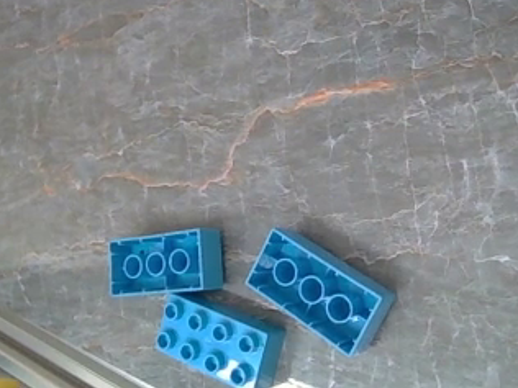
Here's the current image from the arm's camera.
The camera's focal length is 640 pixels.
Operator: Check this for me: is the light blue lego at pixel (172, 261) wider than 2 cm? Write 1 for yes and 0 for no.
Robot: 1
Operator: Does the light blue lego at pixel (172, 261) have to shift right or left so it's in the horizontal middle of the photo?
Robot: right
